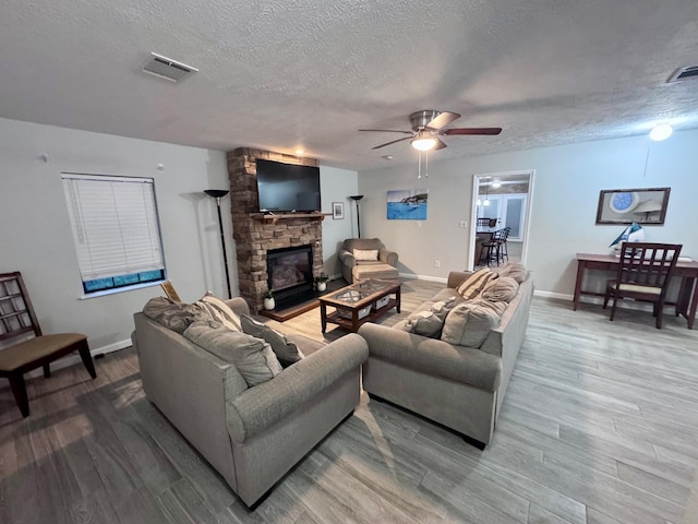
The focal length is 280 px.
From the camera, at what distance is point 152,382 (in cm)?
205

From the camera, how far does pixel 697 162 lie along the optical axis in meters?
3.41

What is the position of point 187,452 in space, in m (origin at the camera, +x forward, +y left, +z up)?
(1.76, 1.02, -1.19)

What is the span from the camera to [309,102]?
2.23 m

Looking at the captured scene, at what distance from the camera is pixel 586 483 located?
151 cm

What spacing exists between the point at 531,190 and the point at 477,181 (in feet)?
2.84

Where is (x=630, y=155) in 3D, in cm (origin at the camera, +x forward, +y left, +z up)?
(372, -374, 141)

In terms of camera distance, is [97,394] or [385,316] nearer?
[97,394]

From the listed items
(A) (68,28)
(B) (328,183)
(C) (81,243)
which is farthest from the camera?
(B) (328,183)

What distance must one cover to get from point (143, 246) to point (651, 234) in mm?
6489

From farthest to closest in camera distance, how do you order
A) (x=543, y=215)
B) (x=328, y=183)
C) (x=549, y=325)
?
(x=328, y=183)
(x=543, y=215)
(x=549, y=325)

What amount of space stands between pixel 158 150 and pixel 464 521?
13.9 feet

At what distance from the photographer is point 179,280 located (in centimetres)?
362

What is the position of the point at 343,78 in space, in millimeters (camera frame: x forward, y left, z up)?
(1843, 39, 1208)

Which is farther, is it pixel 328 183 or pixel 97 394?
pixel 328 183

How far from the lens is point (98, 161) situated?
288cm

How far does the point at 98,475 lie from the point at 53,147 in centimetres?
283

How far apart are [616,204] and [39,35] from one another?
5.78 meters

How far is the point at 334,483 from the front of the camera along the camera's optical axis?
154cm

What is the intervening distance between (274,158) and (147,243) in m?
1.97

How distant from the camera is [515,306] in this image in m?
2.13

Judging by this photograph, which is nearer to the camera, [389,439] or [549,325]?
[389,439]

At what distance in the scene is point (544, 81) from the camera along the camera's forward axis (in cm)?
197
